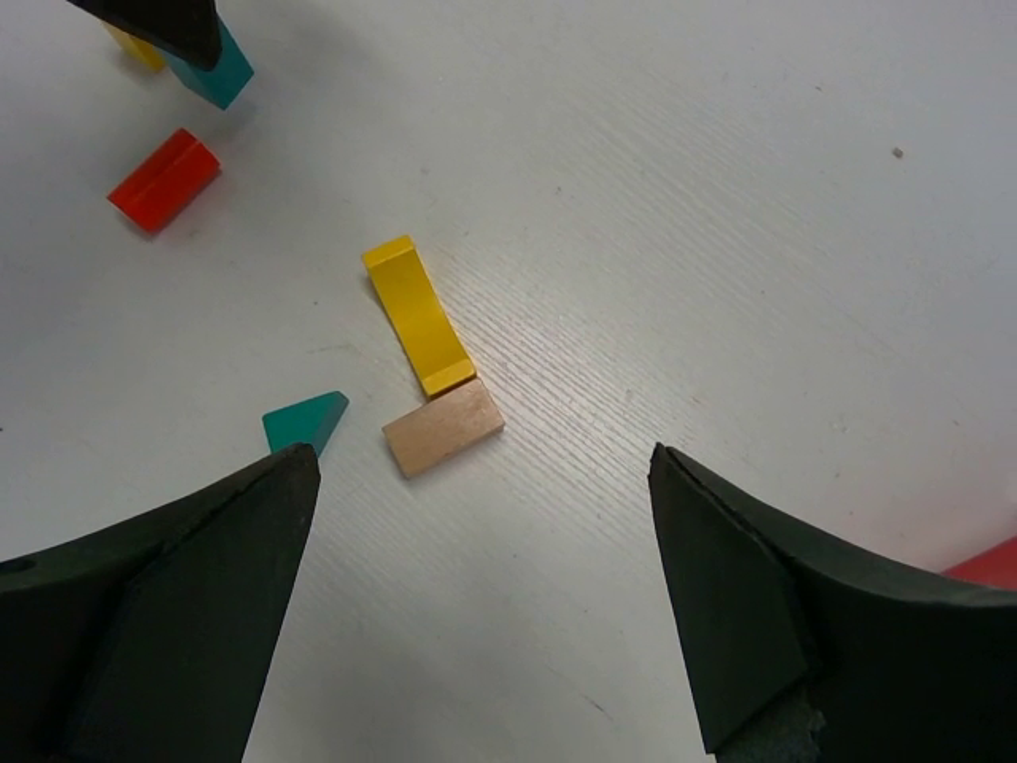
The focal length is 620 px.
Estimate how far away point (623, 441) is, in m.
0.301
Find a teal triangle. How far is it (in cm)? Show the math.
Pixel: (309, 422)
Opposite edges: (269, 442), (339, 419)
Size in the image = √((339 - 269)² + (442 - 419)²) = 74 px
Physical size ≈ 3.2 cm
Depth = focal length · physical size / size in the image = 620 · 3.2 / 74 = 26.8 cm
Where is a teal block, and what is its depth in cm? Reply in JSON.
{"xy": [216, 86], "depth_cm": 29.4}
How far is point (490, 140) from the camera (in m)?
0.329
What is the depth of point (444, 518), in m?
0.292
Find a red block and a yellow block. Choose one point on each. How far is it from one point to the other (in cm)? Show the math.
Red block: pixel (181, 166), depth ≈ 30.2 cm
Yellow block: pixel (436, 353), depth ≈ 28.7 cm
Gap across the image ≈ 15.7 cm
Depth gap = 30.2 - 28.7 = 1.5 cm
Straight-line distance = √(gap across the image² + depth gap²) = √(15.7² + 1.5²) = 15.8 cm
